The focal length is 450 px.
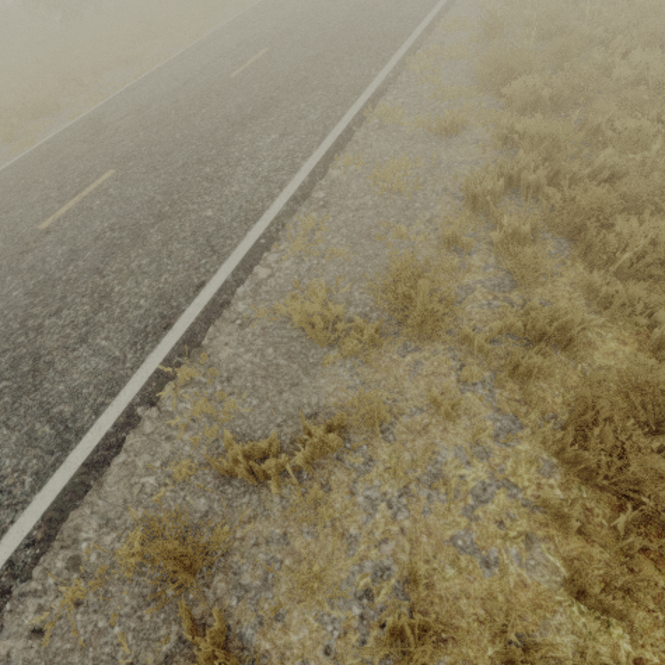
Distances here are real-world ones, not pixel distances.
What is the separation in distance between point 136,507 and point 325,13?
1339cm

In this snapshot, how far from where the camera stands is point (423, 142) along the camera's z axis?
700 cm

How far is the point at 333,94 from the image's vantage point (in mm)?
8325

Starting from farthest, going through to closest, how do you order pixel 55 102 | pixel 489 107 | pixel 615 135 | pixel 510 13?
pixel 55 102 → pixel 510 13 → pixel 489 107 → pixel 615 135

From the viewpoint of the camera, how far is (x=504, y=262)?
5.06 m

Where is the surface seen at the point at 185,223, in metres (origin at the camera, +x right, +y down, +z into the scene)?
(-2.12, -1.58, 6.14)

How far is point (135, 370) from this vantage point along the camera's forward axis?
4559 millimetres

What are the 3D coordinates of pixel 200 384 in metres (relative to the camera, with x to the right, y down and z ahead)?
(-1.36, 0.52, 4.54)

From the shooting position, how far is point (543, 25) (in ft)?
27.9

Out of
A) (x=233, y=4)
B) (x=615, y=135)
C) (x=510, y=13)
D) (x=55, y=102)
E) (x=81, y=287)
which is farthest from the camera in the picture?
(x=233, y=4)

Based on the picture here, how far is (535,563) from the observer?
10.8ft

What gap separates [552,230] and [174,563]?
196 inches

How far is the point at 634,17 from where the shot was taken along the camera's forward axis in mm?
8299

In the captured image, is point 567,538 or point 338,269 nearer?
point 567,538

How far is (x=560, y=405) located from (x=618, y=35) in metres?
7.26

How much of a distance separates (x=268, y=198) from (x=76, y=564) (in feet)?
15.9

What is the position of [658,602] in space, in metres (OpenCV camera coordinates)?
(2.02, 1.67, 3.20)

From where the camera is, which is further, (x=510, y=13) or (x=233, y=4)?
(x=233, y=4)

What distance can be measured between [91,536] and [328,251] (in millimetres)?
3825

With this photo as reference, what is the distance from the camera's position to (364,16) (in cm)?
1122

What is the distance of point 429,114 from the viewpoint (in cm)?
741

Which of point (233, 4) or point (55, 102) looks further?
point (233, 4)

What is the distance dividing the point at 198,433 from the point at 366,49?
930cm
